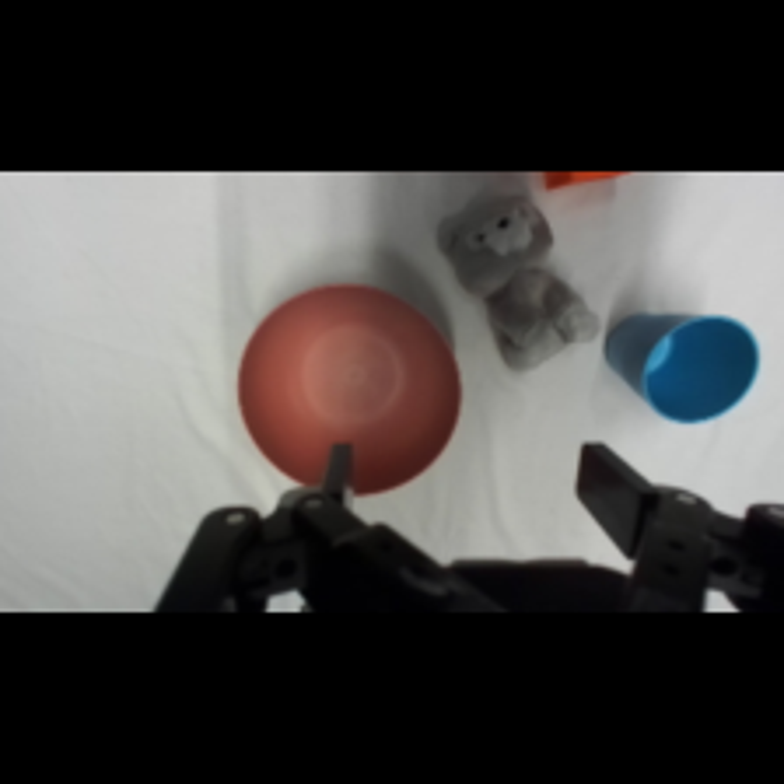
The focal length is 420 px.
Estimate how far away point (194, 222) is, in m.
0.352
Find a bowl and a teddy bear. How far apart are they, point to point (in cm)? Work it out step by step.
Bowl: at (351, 386), depth: about 39.4 cm
Teddy bear: at (512, 281), depth: about 31.6 cm
Difference in the image plane: about 14.9 cm
Depth difference = 39.4 - 31.6 = 7.8 cm
Total distance = sqrt(difference in the image plane^2 + depth difference^2) = sqrt(14.9^2 + 7.8^2) = 16.8 cm
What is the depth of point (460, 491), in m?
0.425
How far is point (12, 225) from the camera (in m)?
0.355
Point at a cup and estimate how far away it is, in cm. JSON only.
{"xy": [684, 365], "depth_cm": 35.4}
